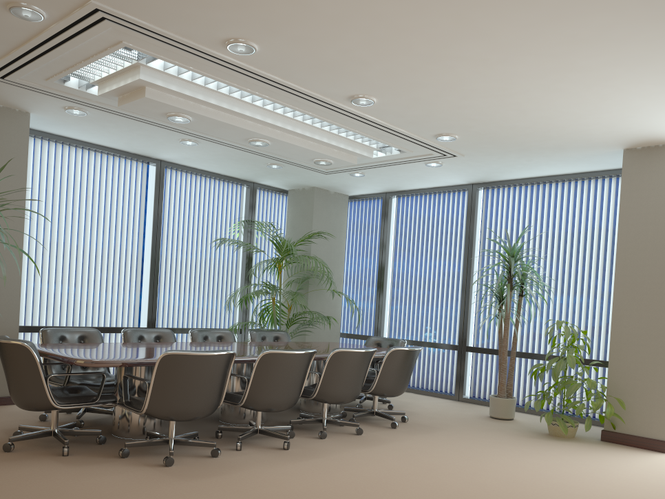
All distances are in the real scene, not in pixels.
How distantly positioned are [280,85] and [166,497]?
3.32 metres

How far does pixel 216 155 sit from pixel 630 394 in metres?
5.52

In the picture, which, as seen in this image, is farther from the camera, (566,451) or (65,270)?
(65,270)

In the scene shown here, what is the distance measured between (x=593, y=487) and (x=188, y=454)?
3.12 m

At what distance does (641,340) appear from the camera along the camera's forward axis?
6088 millimetres

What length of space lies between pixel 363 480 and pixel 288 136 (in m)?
3.52

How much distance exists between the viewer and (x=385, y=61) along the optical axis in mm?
4586

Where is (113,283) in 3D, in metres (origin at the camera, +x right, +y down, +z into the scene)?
(-2.86, 0.44, 7.89)

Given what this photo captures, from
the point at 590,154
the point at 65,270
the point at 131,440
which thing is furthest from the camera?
the point at 65,270

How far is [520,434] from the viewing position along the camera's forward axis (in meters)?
6.26

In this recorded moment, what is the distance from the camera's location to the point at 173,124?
656 centimetres

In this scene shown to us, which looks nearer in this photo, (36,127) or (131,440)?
(131,440)

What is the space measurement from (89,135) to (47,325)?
7.58ft

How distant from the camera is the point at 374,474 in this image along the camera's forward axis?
441cm

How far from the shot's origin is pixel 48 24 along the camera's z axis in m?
4.30

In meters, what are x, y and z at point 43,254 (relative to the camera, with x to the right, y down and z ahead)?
(-3.43, 0.06, 7.20)

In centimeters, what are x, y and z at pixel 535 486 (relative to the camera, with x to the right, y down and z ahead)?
(151, 175, 435)

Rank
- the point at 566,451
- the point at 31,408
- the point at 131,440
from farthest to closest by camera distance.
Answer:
1. the point at 566,451
2. the point at 131,440
3. the point at 31,408

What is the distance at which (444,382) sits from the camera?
8651mm

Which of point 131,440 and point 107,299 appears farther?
point 107,299

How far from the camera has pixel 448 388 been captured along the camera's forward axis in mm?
8598

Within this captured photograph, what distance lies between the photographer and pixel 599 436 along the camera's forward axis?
6.46 m

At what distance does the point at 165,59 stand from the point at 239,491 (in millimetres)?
3219
